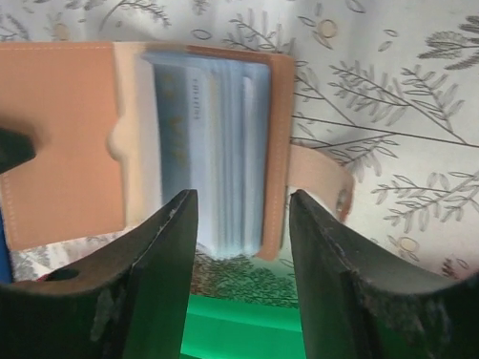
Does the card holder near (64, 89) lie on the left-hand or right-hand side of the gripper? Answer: Left
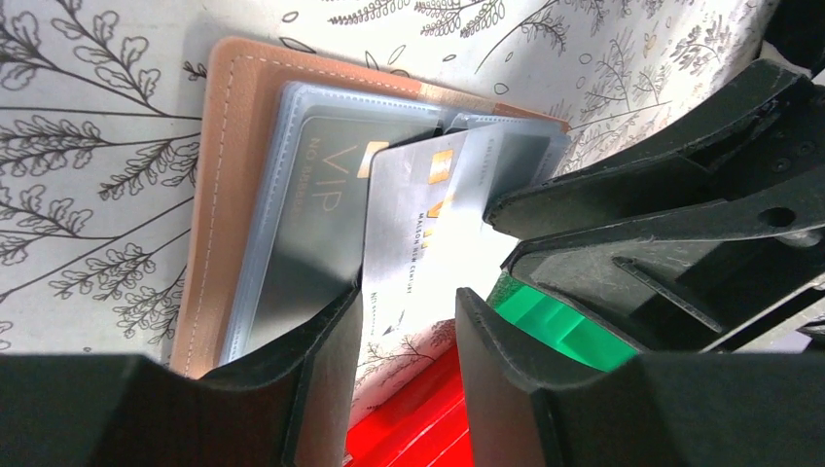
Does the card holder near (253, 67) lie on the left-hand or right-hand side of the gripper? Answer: Left
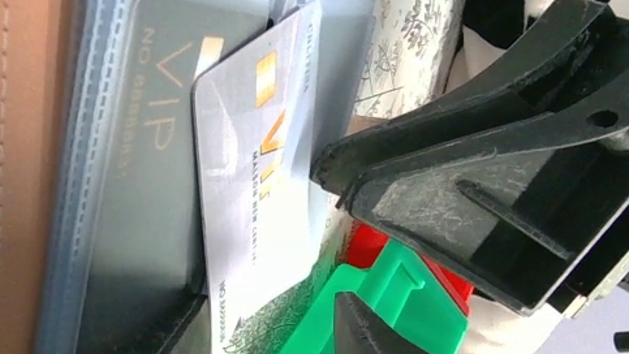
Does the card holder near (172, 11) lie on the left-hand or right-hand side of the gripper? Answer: Left
